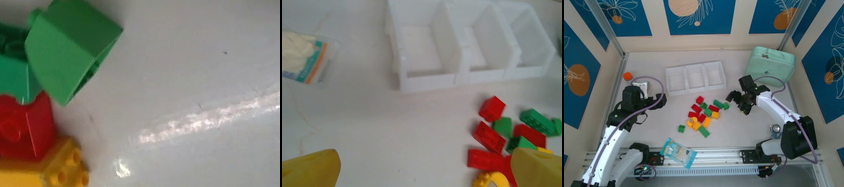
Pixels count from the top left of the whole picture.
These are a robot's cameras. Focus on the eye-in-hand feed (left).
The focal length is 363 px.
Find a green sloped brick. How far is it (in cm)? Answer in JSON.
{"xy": [72, 46], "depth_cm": 14.1}
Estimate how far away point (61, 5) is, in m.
0.15
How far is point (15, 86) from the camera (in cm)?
16.3
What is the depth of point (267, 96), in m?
0.15
